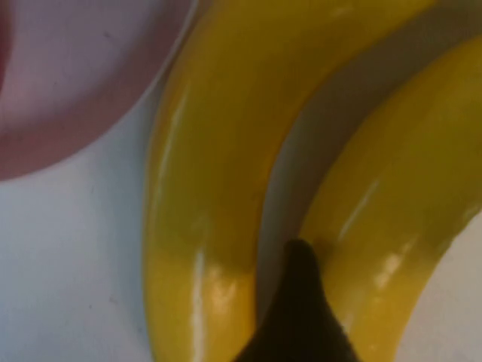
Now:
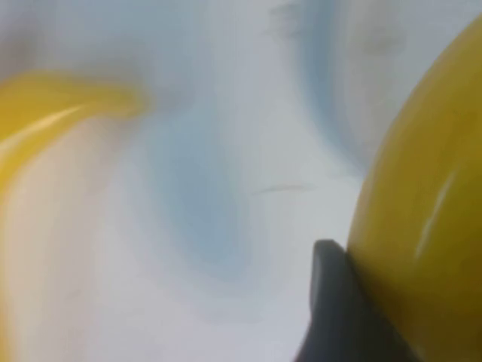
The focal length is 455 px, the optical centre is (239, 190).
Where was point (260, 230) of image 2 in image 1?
out of view
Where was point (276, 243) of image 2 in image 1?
out of view
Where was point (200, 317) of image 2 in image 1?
out of view
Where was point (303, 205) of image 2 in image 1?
out of view
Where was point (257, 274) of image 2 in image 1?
out of view
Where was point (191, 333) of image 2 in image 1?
out of view
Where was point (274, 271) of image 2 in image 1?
out of view
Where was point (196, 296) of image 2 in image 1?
out of view
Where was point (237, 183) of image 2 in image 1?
out of view
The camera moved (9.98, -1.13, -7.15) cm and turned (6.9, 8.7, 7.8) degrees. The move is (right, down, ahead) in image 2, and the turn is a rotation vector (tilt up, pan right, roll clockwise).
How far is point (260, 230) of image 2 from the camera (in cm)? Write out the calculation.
In image 1: out of view, so can't triangulate
Depth by eye: about 22.0 cm
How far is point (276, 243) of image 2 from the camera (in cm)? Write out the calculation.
In image 1: out of view, so can't triangulate
Depth by eye: about 22.1 cm
